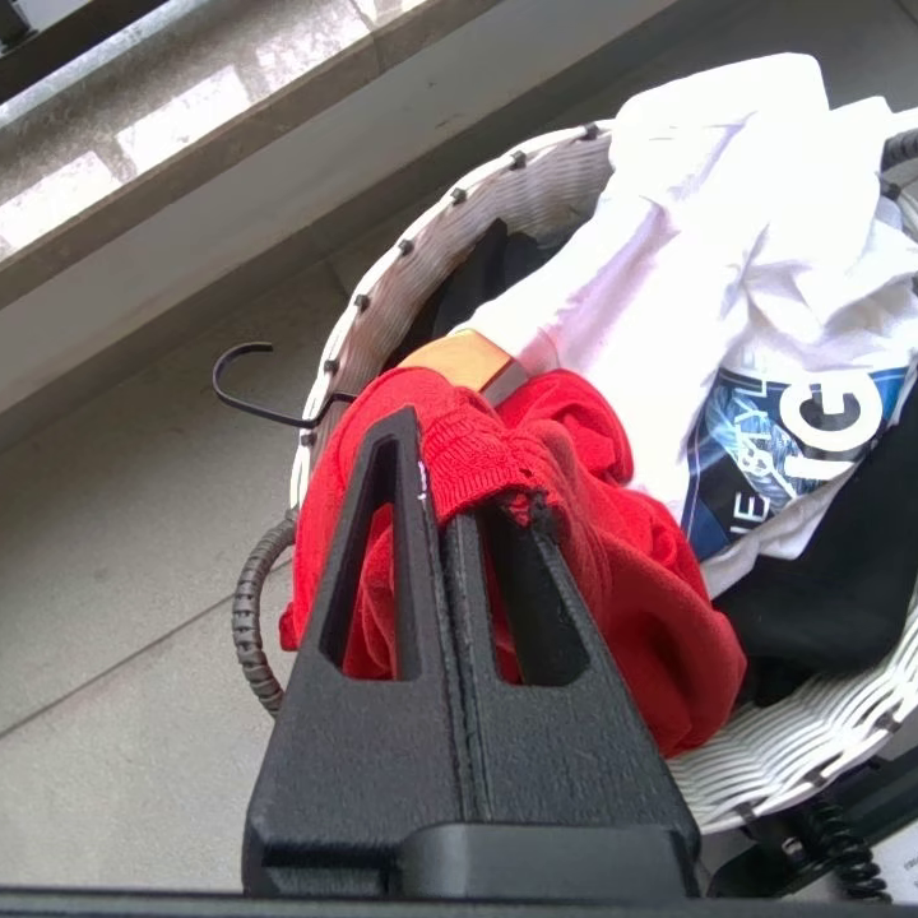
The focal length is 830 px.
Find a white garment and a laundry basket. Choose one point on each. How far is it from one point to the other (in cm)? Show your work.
White garment: pixel (736, 265), depth ≈ 42.0 cm
Laundry basket: pixel (780, 750), depth ≈ 42.8 cm
Difference in the image plane ≈ 25.2 cm
Depth difference = 42.8 - 42.0 = 0.8 cm
Total distance = √(difference in the image plane² + depth difference²) = √(25.2² + 0.8²) = 25.2 cm
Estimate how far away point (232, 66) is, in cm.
55.8
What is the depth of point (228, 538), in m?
0.80
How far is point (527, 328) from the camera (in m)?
0.43
